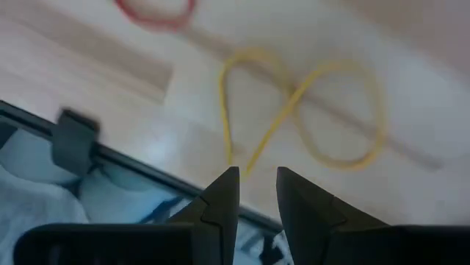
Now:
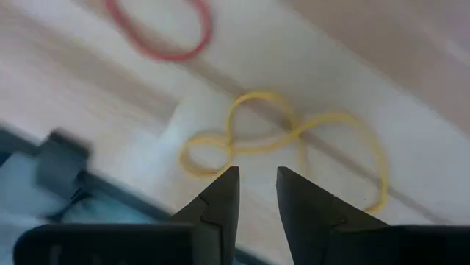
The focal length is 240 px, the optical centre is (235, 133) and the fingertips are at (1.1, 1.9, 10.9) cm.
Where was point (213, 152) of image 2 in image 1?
[210, 118]
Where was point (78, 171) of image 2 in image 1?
[90, 145]
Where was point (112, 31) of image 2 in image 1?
[107, 2]
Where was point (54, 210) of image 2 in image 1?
[72, 179]
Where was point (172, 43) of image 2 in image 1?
[161, 8]
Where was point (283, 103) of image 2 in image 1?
[274, 60]
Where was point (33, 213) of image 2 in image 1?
[51, 182]
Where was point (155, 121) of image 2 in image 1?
[154, 92]
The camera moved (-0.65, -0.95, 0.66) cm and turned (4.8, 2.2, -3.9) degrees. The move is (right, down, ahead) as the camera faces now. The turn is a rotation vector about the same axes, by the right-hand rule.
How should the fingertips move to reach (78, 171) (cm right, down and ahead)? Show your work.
Match in image 1: (90, 145)
Lens distortion: small
Corrected for the turn = (90, 145) rotated by (-4.8, -2.2, 3.9) degrees = (75, 155)
Shift in y = 155 - 171 = -16 px
Pixels from centre = 155 - 133 = 22 px
Depth = (focal length · move down - pixels from centre · move ahead) / shift = (240 · (-0.95) - 22 · 0.66) / (-16) = (-228 - 14.52) / (-16) = -242.52 / (-16) = 15.2 cm
Right of the camera = (x - centre x) · depth / focal length = (78 - 235) · 15.2 / 240 = -9.9 cm
Down from the camera = (y - centre y) · depth / focal length = (171 - 133) · 15.2 / 240 = 2.4 cm
Offset = (right, down, depth) - fingertips = (-9.9, 2.4, 15.2) - (1.1, 1.9, 10.9) = (-11.0, 0.5, 4.3) cm
Between the fingers? no
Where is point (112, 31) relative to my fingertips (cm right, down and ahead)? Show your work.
Match in image 1: (107, 2)
Lens distortion: small
Corrected for the turn = (107, 2) rotated by (-4.8, -2.2, 3.9) degrees = (109, 16)
Shift in y = 16 - 31 = -15 px
Pixels from centre = 16 - 133 = -117 px
Depth = (focal length · move down - pixels from centre · move ahead) / shift = (240 · (-0.95) - (-117) · 0.66) / (-15) = (-228 - (-77.22)) / (-15) = -150.78 / (-15) = 10.1 cm
Right of the camera = (x - centre x) · depth / focal length = (112 - 235) · 10.1 / 240 = -5.2 cm
Down from the camera = (y - centre y) · depth / focal length = (31 - 133) · 10.1 / 240 = -4.3 cm
Offset = (right, down, depth) - fingertips = (-5.2, -4.3, 10.1) - (1.1, 1.9, 10.9) = (-6.3, -6.2, -0.8) cm
Between the fingers? no
